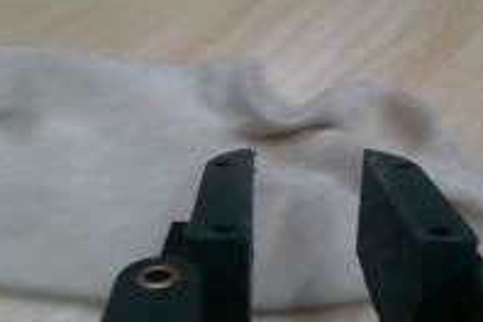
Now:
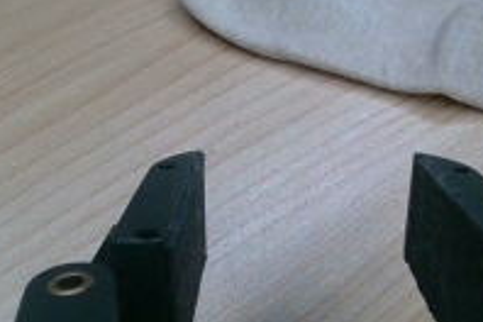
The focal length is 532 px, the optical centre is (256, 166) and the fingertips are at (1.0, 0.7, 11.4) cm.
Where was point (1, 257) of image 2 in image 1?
out of view
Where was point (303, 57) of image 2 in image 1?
out of view
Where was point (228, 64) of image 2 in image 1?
out of view
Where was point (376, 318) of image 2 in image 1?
out of view
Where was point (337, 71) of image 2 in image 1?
[43, 290]
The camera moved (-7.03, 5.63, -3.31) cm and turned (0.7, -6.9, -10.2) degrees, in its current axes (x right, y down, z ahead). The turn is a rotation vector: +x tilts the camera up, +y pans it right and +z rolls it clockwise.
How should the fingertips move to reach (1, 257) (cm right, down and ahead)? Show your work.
Same point in image 1: out of view, so can't triangulate
Estimated depth: about 13.6 cm
Right of the camera = (x - centre x) * depth / focal length = (1 - 256) * 13.6 / 532 = -6.5 cm
Down from the camera = (y - centre y) * depth / focal length = (257 - 166) * 13.6 / 532 = 2.3 cm
From the fingertips = (right, down, depth) - fingertips = (-6.5, 2.3, 13.6) - (1.0, 0.7, 11.4) = (-7.5, 1.6, 2.2) cm
Is that point where the fingertips would close? no
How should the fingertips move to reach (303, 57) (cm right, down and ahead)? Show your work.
Same point in image 1: out of view, so can't triangulate
Estimated depth: about 17.7 cm
Right of the camera = (x - centre x) * depth / focal length = (303 - 256) * 17.7 / 532 = 1.6 cm
Down from the camera = (y - centre y) * depth / focal length = (57 - 166) * 17.7 / 532 = -3.6 cm
From the fingertips = (right, down, depth) - fingertips = (1.6, -3.6, 17.7) - (1.0, 0.7, 11.4) = (0.6, -4.3, 6.3) cm
Is that point where the fingertips would close? no
